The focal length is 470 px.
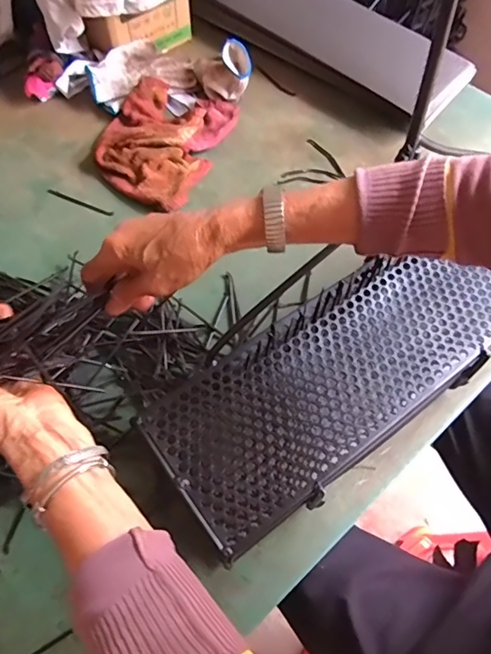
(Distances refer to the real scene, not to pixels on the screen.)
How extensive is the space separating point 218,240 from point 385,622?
0.401m

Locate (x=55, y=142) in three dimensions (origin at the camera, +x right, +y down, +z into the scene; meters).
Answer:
(-0.293, -0.284, 0.721)

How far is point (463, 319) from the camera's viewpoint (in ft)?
1.540

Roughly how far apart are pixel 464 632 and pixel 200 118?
2.391 ft

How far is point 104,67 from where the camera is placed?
754mm

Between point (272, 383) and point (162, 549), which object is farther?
point (272, 383)

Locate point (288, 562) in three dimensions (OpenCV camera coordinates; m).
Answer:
(0.040, 0.218, 0.434)

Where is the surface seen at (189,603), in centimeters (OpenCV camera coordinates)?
(-3.2, 16.0, 27.2)

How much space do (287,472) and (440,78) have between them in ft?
2.138

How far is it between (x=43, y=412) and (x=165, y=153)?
0.460m

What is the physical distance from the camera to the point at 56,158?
2.310 ft

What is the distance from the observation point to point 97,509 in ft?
0.986

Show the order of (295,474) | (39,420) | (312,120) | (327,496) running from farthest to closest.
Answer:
(312,120), (327,496), (295,474), (39,420)

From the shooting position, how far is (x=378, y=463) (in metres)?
0.479

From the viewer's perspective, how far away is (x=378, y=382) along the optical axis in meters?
0.435

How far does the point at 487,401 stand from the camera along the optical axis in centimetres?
59.1

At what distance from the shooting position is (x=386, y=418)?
0.421m

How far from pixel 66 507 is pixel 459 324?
0.386 meters

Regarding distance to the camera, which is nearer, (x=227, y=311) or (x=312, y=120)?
(x=227, y=311)

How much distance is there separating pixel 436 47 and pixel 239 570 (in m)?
0.448

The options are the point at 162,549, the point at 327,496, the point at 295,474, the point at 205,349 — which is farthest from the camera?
the point at 205,349

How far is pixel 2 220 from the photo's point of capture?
0.638 metres

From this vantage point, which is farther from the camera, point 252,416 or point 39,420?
point 252,416
